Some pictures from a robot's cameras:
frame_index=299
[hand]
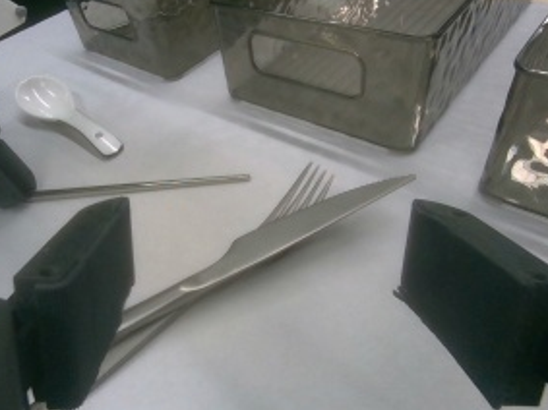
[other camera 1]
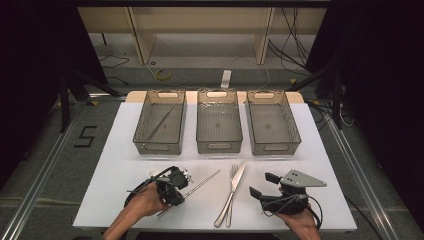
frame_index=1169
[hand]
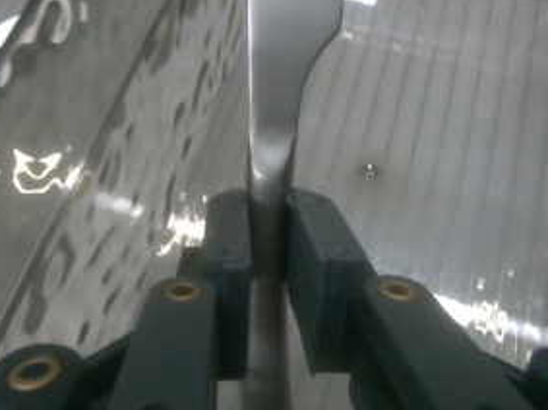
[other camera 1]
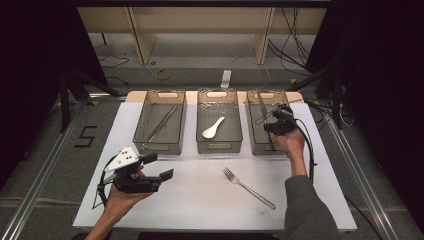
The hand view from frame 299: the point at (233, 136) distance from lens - 29.9 centimetres
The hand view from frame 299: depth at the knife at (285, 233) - 21.1 centimetres
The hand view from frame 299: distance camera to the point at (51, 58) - 41.8 centimetres
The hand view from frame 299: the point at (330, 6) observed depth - 40.6 centimetres
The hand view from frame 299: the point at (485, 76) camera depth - 32.1 centimetres
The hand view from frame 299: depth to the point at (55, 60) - 41.3 centimetres
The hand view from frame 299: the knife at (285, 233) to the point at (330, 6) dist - 28.7 centimetres
